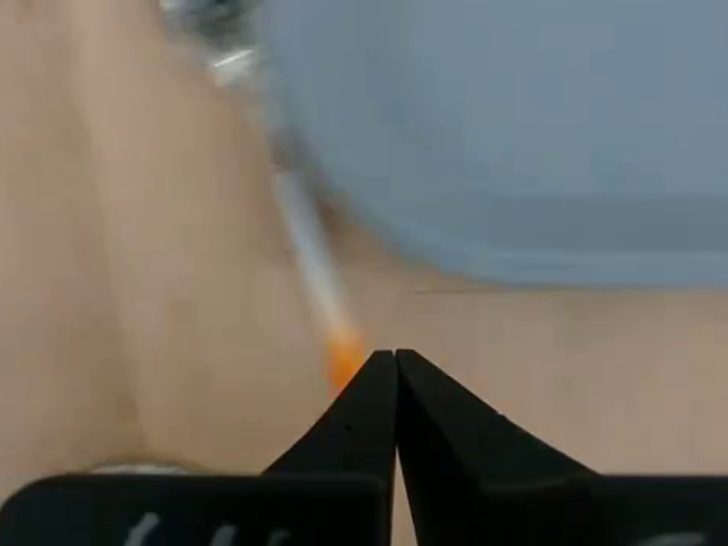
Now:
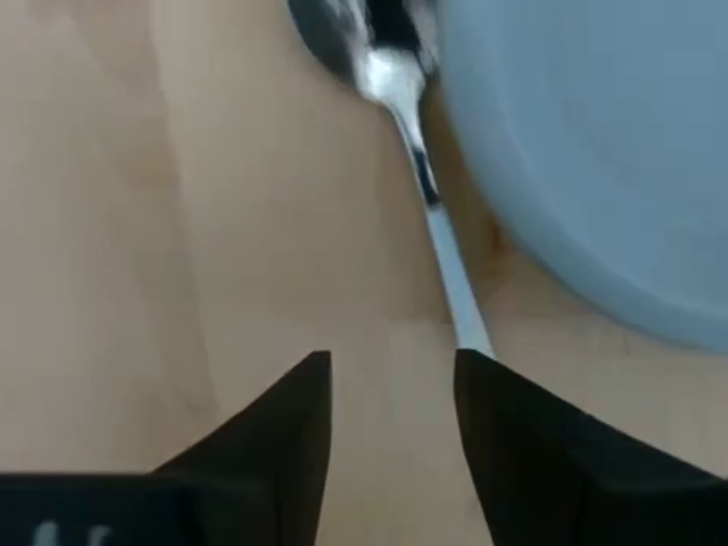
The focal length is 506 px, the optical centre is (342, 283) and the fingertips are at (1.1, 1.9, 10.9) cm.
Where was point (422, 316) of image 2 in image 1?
[278, 261]
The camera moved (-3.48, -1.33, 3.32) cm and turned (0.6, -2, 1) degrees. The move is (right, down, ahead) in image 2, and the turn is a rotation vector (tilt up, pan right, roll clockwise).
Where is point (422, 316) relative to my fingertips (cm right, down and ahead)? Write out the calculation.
Match in image 1: (278, 261)
Lens distortion: small
With the camera's turn undone = (278, 261) rotated by (-0.6, 2, -1) degrees = (296, 267)
Disparity in x = 296 − 422 = -126 px
Pixels from centre = 296 − 342 = -46 px
Depth = (focal length × move right − pixels from centre × move ahead) ÷ disparity = (506 × (-3.48) − (-46) × 3.32) ÷ (-126) = (-1760.88 − (-152.72)) ÷ (-126) = -1608.16 ÷ (-126) = 12.8 cm
Right of the camera = (x − centre x) × depth ÷ focal length = (422 − 342) × 12.8 ÷ 506 = 2.0 cm
Down from the camera = (y − centre y) × depth ÷ focal length = (316 − 283) × 12.8 ÷ 506 = 0.8 cm
From the fingertips = (right, down, depth) − fingertips = (2.0, 0.8, 12.8) − (1.1, 1.9, 10.9) = (0.9, -1.1, 1.9) cm
Between the fingers? no
